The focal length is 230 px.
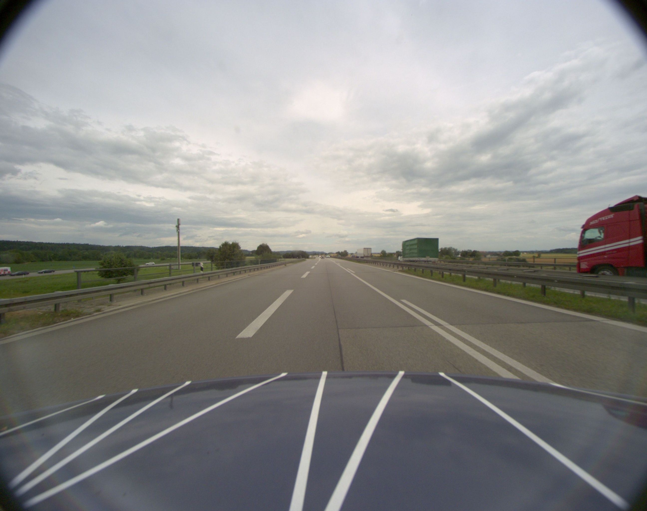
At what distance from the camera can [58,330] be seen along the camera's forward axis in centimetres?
557

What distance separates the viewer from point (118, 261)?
60863 millimetres

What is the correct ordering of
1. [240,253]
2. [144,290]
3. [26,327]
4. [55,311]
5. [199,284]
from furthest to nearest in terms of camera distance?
[240,253] → [199,284] → [144,290] → [55,311] → [26,327]

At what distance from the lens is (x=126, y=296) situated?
31.3 feet

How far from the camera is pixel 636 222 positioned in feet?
31.6

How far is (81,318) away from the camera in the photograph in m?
6.39

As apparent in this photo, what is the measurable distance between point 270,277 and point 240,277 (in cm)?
243

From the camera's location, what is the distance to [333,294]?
9403mm

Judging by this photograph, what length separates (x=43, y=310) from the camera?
576 centimetres

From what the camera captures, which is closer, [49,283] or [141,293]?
[141,293]

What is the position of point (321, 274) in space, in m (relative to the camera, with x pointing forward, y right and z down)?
(19.13, -0.30, 1.39)

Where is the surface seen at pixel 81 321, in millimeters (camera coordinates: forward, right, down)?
(6262, -6706, 1746)

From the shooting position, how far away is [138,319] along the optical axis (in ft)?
21.3

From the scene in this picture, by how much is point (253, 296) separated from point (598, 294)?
1040 centimetres

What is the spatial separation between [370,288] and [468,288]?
4067mm

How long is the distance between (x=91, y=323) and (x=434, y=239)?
22.8 meters

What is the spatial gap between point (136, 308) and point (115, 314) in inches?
30.8

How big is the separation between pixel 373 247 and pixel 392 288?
66.0 meters

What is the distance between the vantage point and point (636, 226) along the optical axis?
31.6ft

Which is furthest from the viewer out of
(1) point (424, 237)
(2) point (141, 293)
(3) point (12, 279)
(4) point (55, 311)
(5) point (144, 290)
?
(3) point (12, 279)

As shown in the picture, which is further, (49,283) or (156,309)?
(49,283)

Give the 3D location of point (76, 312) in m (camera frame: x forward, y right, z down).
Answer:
(6.89, -7.55, 1.63)

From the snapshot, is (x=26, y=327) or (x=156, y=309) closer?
(x=26, y=327)
